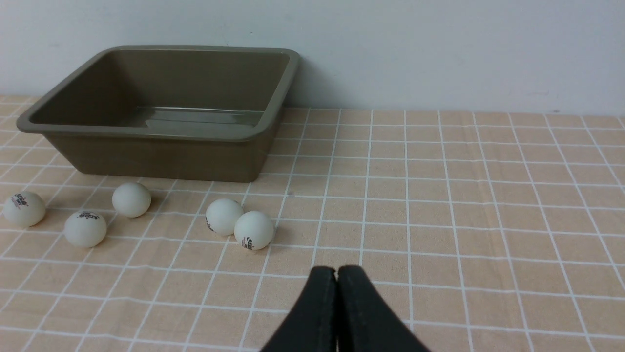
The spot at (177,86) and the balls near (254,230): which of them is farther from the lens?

the spot at (177,86)

